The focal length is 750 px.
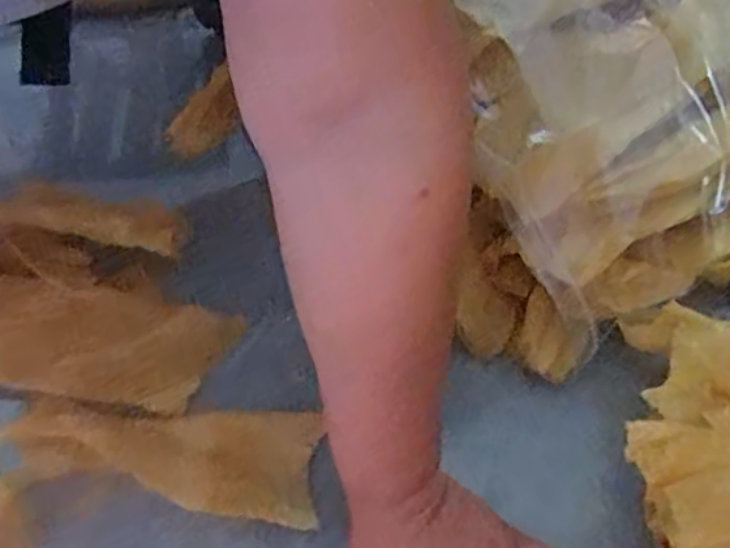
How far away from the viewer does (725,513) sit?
307 millimetres

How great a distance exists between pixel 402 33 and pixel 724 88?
332 millimetres

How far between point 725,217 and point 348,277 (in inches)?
11.64

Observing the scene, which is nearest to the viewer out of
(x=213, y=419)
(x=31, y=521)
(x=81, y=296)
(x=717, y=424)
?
(x=717, y=424)

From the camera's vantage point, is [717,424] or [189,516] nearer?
[717,424]

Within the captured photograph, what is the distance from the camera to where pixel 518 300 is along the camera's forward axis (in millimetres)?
495

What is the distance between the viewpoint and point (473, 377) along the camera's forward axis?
513 millimetres

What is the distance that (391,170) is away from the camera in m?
0.313

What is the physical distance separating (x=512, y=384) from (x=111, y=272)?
0.972 ft

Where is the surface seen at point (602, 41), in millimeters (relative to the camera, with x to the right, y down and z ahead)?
(167, -163, 531)

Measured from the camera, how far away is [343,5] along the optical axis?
0.866 ft

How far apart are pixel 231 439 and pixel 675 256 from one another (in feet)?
1.022

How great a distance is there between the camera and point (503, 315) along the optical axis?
0.503 m

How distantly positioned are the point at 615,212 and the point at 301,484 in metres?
0.255

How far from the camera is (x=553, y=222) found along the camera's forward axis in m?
0.459

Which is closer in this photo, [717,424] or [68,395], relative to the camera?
[717,424]

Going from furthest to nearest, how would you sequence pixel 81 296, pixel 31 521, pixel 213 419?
pixel 81 296 > pixel 213 419 > pixel 31 521

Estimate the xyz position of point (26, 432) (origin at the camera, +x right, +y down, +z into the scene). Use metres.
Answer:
(-0.213, 0.100, 0.469)

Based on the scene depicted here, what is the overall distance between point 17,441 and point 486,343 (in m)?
0.309

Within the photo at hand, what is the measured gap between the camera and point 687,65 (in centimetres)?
51.2

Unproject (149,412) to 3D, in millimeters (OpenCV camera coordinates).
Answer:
(-142, 91, 490)

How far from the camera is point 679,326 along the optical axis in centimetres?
41.7

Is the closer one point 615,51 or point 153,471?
point 153,471
